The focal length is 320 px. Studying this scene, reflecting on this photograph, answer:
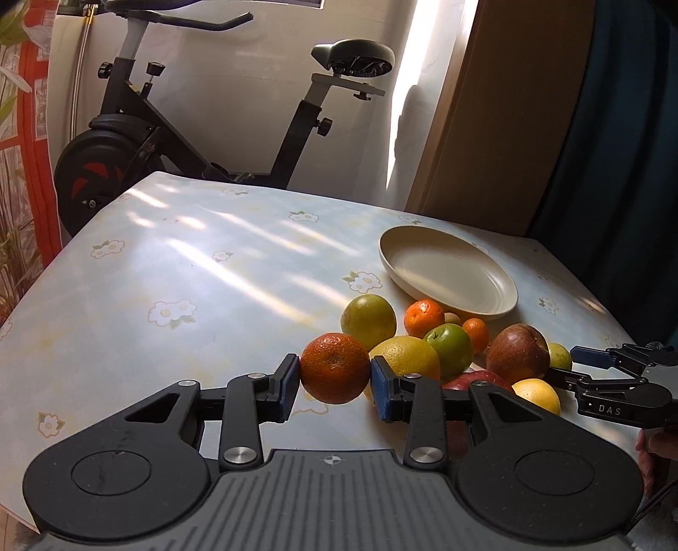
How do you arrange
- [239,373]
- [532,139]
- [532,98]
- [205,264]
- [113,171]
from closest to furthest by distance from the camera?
[239,373], [205,264], [532,98], [532,139], [113,171]

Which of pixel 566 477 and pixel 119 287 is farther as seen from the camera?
pixel 119 287

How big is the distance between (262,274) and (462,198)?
1.572 feet

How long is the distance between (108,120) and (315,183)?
775 millimetres

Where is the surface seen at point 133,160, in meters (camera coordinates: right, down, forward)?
(-0.569, -0.360, 0.713)

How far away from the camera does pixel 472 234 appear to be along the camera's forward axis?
1.884ft

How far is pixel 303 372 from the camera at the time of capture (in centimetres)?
14.8

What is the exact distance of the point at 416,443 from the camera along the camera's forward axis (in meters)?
0.066

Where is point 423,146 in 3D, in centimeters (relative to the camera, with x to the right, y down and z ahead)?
(18.9, -29.9, 60.8)

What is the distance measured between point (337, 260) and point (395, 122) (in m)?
0.626

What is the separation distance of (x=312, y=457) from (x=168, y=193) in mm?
507

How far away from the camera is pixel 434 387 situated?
95 millimetres

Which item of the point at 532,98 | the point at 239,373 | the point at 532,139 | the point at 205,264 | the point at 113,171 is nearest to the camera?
the point at 239,373

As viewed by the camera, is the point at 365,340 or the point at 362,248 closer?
the point at 365,340

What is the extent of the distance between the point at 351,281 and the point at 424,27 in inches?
29.80

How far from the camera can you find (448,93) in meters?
0.501

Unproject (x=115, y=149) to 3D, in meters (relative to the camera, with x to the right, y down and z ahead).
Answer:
(-0.640, -0.403, 0.698)

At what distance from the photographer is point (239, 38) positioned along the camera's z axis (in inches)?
31.34

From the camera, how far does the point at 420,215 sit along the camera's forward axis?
0.588 m

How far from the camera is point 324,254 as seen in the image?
389 millimetres

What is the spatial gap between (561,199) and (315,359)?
30.36 inches

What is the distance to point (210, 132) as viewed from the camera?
0.990m
